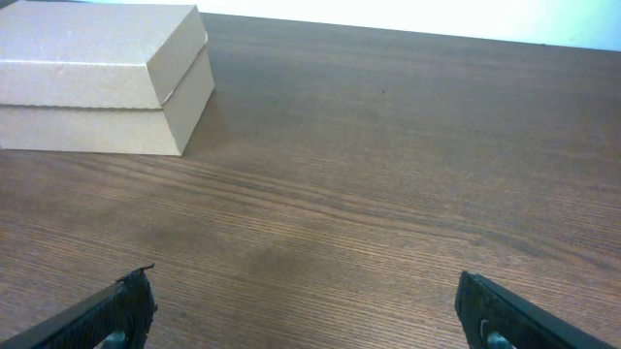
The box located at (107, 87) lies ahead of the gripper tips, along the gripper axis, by 20cm.
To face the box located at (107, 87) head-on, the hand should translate 17cm left and 3cm up.
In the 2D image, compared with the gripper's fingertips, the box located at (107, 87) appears higher.
